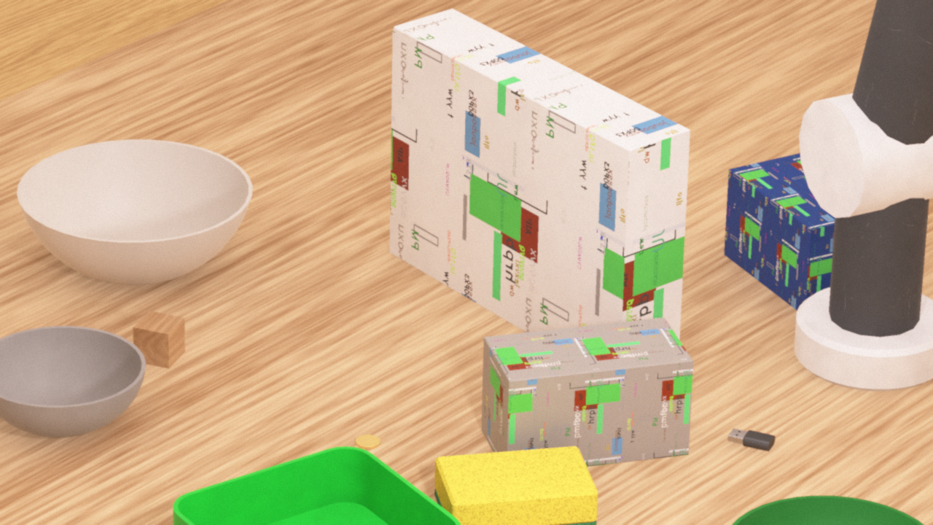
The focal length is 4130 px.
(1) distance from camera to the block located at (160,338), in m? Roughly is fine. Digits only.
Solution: 3.1
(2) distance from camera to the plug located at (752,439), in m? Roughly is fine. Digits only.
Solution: 3.0
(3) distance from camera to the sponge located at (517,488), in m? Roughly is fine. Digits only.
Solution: 2.9
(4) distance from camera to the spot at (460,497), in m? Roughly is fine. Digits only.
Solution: 2.9
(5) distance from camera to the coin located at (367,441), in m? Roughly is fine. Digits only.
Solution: 3.0
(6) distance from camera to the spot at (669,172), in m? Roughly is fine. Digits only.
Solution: 3.0
